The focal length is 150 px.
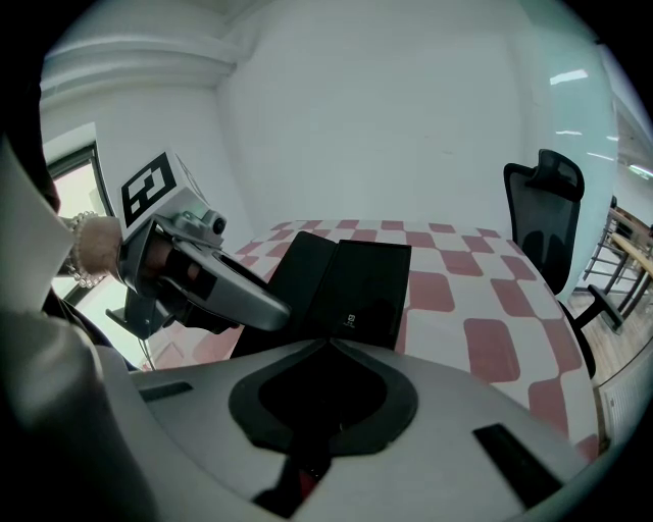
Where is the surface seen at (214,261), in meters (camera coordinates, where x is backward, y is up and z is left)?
(-0.103, 0.000, 0.086)

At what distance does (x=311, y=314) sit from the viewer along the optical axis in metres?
0.12

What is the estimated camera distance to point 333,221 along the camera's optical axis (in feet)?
1.73

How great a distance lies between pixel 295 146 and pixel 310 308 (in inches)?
46.32

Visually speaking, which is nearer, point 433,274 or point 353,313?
point 353,313

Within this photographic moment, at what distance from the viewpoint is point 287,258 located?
15.1 centimetres

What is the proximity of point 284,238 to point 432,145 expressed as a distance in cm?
93.2

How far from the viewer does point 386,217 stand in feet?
3.21

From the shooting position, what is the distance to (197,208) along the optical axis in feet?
0.39

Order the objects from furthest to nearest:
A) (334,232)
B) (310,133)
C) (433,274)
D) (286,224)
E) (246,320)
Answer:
(310,133) → (286,224) → (334,232) → (433,274) → (246,320)

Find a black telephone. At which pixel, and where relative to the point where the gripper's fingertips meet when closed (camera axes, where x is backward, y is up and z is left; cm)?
(362,274), offset (-2.1, 4.2, -3.7)

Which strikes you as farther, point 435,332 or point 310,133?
point 310,133

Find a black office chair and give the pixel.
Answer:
(547, 203)

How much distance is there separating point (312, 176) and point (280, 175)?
0.950 ft

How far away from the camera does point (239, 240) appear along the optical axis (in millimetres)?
1417

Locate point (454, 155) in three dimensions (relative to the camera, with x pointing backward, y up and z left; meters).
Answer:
(-0.614, 0.594, -0.709)

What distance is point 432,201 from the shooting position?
80.7cm

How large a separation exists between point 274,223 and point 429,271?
1377 mm

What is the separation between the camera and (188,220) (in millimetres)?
96
